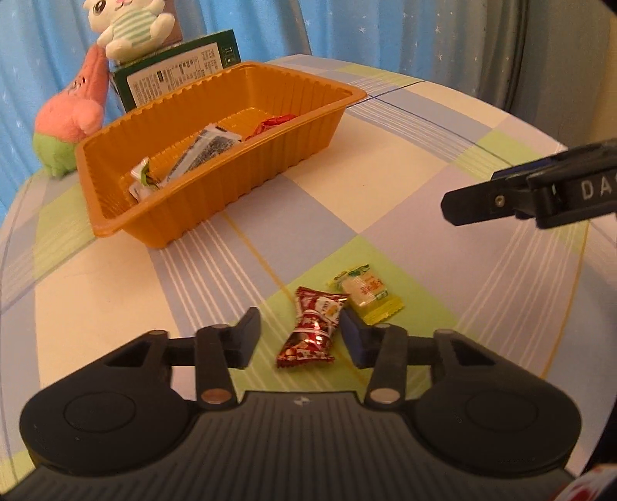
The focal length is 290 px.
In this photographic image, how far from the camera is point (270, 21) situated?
0.612 metres

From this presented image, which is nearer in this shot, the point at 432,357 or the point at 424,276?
the point at 432,357

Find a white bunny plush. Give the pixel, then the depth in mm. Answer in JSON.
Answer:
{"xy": [127, 27], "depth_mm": 276}

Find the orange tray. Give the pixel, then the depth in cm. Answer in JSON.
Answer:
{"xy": [246, 180], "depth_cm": 24.3}

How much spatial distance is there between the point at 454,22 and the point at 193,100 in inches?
40.42

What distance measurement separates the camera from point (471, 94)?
0.900 metres

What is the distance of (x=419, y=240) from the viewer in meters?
0.205

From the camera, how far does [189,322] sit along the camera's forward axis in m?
0.178

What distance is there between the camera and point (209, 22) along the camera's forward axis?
558 millimetres

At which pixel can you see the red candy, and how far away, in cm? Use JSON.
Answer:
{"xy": [313, 330], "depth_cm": 15.2}

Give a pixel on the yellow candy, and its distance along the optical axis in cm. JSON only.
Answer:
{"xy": [364, 295], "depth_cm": 16.8}

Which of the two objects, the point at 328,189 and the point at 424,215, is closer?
the point at 424,215

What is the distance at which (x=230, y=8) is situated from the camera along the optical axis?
578 mm

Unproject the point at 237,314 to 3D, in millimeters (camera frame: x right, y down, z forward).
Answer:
(-41, 46, 180)

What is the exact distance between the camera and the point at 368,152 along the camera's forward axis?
0.947ft

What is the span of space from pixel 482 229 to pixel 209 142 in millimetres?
256

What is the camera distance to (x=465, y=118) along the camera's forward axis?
33.7 cm

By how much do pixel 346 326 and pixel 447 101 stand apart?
1.397 feet

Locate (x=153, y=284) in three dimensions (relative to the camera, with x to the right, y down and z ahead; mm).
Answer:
(-114, 32, 200)

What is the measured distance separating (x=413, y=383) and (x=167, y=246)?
20.9cm

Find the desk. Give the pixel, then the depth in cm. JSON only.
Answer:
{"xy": [405, 185], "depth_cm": 24.9}

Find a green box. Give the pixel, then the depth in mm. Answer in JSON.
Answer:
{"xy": [181, 78], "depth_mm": 358}

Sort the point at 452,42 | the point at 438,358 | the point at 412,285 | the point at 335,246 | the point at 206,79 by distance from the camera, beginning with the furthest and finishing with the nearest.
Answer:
the point at 452,42 → the point at 206,79 → the point at 335,246 → the point at 412,285 → the point at 438,358
